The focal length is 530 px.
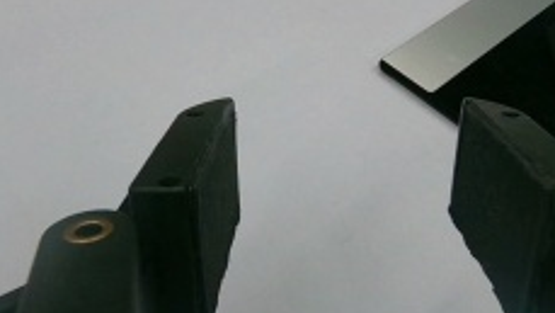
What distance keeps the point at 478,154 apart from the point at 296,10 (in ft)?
0.590

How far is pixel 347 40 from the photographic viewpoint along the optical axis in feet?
0.808

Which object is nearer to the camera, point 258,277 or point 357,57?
point 258,277

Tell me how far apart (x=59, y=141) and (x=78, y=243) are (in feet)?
0.504

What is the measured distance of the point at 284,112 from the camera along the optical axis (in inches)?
8.69

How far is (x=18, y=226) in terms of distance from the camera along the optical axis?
0.193 m

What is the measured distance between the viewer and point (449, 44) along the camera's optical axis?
0.237 meters

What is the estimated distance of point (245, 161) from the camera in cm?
20.7

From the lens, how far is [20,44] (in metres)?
0.255

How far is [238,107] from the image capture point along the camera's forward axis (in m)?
0.224

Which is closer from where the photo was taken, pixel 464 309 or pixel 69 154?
pixel 464 309

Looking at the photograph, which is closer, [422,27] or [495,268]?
[495,268]

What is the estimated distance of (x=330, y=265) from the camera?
177mm

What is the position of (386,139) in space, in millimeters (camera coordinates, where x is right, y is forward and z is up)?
(44, 210, 7)

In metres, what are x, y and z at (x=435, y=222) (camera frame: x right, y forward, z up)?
(0.057, 0.185, -0.024)

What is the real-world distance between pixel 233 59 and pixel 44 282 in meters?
0.184

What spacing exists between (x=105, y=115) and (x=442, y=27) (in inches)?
6.17

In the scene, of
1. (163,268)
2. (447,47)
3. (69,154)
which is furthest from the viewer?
(447,47)

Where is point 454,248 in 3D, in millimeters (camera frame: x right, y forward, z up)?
(62, 178, -32)

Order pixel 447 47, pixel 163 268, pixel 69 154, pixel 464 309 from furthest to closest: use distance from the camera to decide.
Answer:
pixel 447 47
pixel 69 154
pixel 464 309
pixel 163 268

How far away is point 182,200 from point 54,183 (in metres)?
0.142

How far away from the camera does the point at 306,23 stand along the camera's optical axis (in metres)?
0.256
